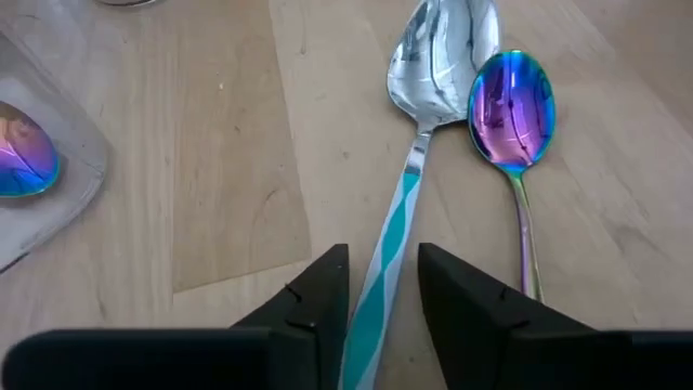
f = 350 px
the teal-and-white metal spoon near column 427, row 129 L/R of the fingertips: right
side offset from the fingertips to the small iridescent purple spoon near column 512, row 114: 0.052 meters right
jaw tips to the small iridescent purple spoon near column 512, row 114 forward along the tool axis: 0.041 meters
